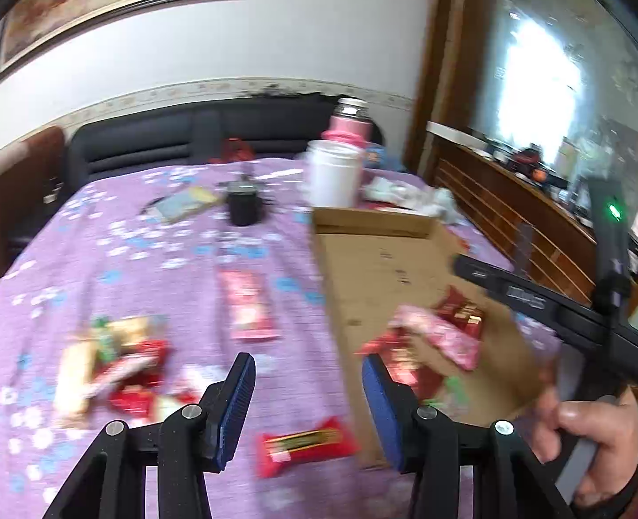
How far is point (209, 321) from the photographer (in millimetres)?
241

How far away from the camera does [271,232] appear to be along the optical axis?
0.375m

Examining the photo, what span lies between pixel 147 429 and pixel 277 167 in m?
0.580

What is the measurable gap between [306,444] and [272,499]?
0.161ft

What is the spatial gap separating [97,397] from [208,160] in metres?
1.271

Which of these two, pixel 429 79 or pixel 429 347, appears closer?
pixel 429 347

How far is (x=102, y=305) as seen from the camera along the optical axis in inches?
9.02

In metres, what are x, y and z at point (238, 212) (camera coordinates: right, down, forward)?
(-0.114, -0.069, 0.376)

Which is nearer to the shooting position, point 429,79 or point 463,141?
point 463,141

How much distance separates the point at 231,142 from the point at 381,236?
94.2 centimetres

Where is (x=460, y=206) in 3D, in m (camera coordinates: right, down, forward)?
(0.644, -0.254, 1.113)

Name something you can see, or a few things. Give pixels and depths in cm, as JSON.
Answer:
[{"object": "cardboard tray", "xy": [374, 266], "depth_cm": 33.4}, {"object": "worktop", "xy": [144, 266], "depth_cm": 29.0}, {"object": "pink wafer packet", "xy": [248, 306], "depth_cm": 24.5}, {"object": "red snack bar", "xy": [306, 445], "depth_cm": 15.2}]

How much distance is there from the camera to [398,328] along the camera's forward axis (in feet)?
0.806

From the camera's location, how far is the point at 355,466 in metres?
0.154

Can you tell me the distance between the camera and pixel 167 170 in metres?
0.542

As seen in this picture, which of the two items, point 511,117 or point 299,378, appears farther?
point 511,117

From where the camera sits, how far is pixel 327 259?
0.334 m

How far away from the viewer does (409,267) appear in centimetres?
34.3
